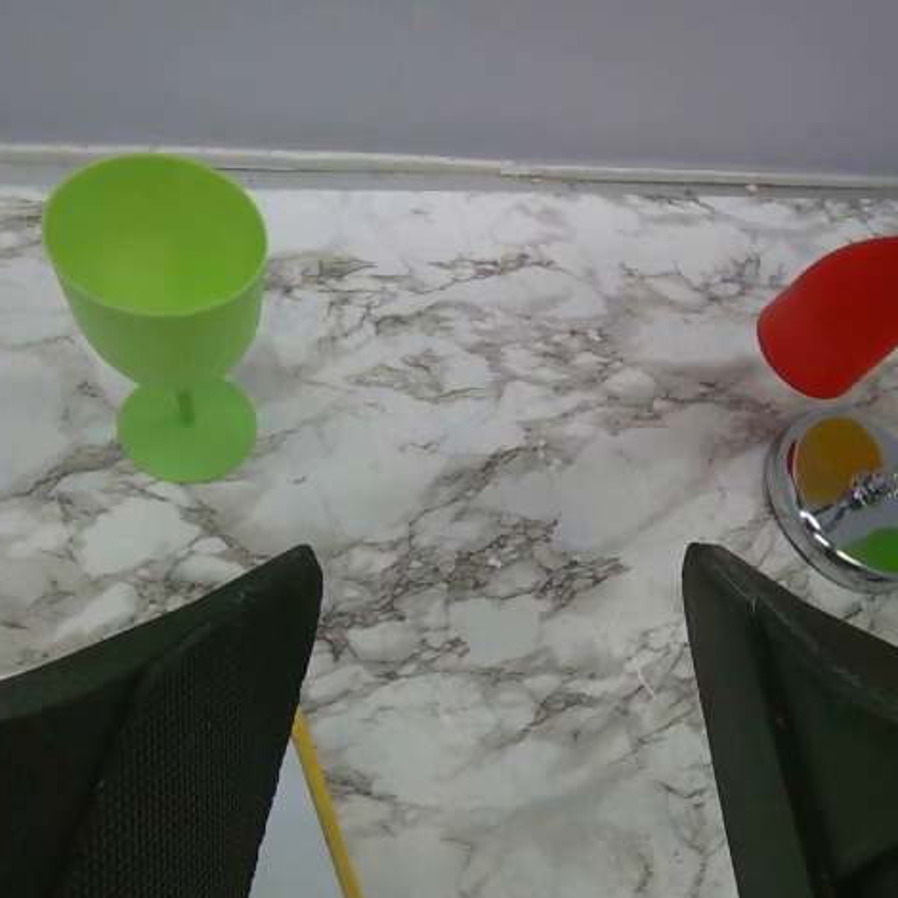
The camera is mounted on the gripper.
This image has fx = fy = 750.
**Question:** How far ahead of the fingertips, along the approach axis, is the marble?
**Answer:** 29.6 cm.

